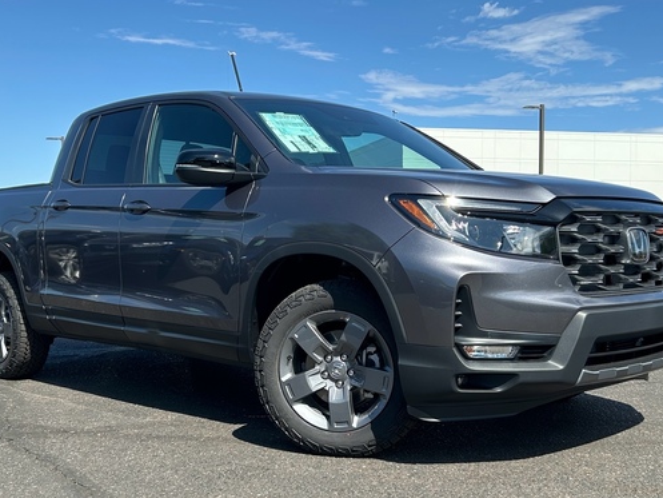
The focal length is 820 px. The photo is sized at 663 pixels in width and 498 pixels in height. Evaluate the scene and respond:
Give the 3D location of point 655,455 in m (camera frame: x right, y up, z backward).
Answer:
(1.52, -0.97, -3.85)

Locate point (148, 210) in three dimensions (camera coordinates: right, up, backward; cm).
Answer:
(-106, 22, -471)

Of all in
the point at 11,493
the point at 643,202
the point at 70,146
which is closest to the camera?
the point at 11,493

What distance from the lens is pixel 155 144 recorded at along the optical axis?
505 cm

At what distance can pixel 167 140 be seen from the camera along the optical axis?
503 cm

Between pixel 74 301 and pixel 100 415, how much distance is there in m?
0.84

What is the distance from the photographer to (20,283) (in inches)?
227

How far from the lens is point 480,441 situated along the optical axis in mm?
4117

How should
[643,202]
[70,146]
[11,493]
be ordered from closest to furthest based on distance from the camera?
[11,493]
[643,202]
[70,146]

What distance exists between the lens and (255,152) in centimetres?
436

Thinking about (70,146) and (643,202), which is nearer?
(643,202)

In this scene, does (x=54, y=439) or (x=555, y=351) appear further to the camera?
(x=54, y=439)

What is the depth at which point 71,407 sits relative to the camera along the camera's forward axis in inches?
198

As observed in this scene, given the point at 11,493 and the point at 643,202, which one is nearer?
the point at 11,493

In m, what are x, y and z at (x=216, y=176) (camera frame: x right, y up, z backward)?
(-0.59, 0.37, -4.17)

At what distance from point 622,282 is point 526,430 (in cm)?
100

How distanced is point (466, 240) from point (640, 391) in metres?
2.52

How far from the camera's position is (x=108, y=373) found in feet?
20.6

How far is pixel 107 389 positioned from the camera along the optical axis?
18.5ft

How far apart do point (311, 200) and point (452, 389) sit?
1.14 metres

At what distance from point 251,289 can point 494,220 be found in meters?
1.30

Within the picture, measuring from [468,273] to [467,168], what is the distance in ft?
5.57

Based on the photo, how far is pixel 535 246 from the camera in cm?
354
